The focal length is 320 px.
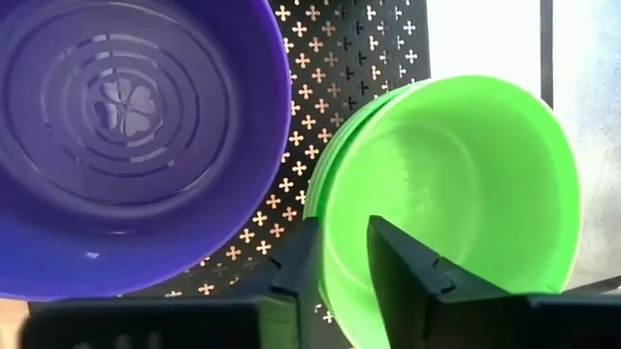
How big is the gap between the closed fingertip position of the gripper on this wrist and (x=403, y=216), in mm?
69

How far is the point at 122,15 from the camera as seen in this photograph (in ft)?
0.45

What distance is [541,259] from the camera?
0.457ft

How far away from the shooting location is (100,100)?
0.14 metres

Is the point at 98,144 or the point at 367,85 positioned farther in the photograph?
the point at 367,85

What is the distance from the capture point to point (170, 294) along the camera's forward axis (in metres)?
0.16

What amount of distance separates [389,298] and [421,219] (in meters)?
0.10

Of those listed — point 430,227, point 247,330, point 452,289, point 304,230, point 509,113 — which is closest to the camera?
point 247,330

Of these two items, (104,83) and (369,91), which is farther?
(369,91)

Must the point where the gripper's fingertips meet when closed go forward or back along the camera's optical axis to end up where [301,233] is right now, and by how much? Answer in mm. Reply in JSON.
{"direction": "back", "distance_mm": 20}

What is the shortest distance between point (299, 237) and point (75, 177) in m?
0.12

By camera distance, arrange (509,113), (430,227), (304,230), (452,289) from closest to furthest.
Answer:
(452,289) < (304,230) < (509,113) < (430,227)

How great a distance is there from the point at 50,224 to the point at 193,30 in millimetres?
102

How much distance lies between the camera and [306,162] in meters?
0.17

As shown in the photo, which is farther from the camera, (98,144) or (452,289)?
(98,144)

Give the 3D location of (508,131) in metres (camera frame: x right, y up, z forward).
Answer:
(0.087, 0.020, 0.140)

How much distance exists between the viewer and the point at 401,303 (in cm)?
7.4

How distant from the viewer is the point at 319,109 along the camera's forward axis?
16.6 centimetres

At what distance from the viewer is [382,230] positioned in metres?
0.09

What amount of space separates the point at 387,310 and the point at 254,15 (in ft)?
0.33

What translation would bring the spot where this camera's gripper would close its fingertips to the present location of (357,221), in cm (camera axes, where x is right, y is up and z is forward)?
(1.1, -0.5, 5.1)

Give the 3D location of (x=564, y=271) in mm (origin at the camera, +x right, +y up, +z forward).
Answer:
(107, -41, 134)

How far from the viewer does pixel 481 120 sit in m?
0.14

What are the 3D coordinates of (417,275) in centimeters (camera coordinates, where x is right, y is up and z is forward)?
(2.2, -2.1, 6.6)

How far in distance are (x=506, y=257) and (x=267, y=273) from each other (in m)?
0.13

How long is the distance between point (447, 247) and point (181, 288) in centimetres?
14.0

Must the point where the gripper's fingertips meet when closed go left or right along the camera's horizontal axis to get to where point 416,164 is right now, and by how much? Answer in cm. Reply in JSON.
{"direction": "right", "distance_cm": 4.2}
